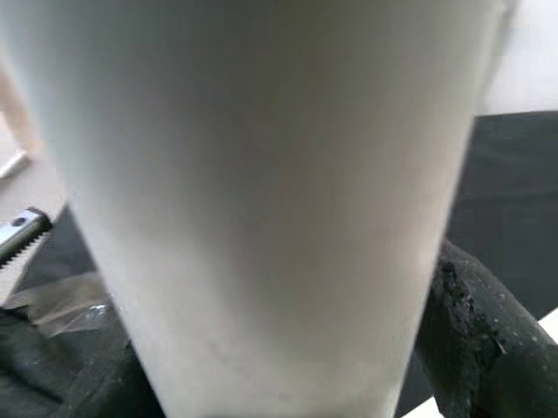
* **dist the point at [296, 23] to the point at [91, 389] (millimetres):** 62
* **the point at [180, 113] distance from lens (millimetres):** 40
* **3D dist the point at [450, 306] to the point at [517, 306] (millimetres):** 12
